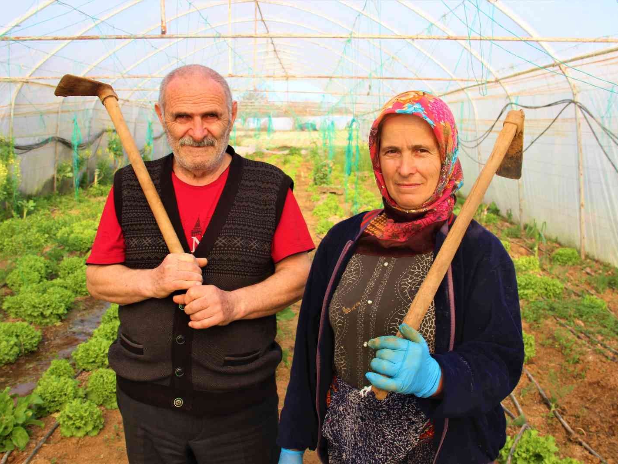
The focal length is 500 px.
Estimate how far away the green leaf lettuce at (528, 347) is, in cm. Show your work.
Edge pixels: (524, 332), (526, 362)
Physical size ≈ 26.2 cm
Size in pixels = √((526 - 524)² + (362 - 332)²) = 30 px
Depth = focal length × physical size / size in pixels = 500 × 26.2 / 30 = 436.7 cm
